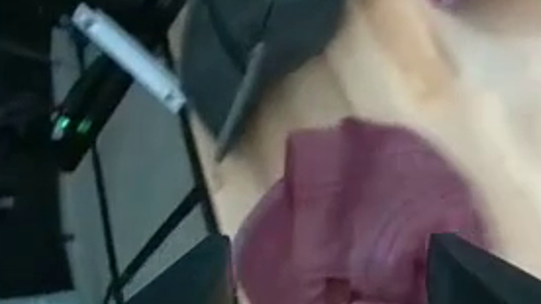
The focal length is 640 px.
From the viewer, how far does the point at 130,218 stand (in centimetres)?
262.2

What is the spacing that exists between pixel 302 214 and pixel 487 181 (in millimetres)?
125

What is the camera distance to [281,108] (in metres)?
0.556

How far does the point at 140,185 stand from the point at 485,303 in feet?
8.509

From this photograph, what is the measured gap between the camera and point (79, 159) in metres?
0.895

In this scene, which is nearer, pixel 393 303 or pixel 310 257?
pixel 393 303

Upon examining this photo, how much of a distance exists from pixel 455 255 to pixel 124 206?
268.2 cm

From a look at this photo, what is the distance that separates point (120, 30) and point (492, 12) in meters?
0.434

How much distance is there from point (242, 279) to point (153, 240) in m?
2.002

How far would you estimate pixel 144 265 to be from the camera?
2.469 m

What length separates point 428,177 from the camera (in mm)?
389

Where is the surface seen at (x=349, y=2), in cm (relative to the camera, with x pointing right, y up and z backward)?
(6.4, 11.9, -50.9)

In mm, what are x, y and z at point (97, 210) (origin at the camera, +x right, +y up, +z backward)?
(-784, -267, -2902)

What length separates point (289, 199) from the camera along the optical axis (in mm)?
443

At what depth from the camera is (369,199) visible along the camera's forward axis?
42.7 centimetres

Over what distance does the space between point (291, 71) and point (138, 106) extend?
228.8 cm

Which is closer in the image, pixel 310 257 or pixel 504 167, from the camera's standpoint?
pixel 504 167

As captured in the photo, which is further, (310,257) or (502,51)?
(310,257)

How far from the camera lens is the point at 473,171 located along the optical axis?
0.392 metres

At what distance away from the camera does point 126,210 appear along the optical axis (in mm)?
2669

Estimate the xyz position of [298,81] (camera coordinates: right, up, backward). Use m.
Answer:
(0.025, 0.060, -0.543)
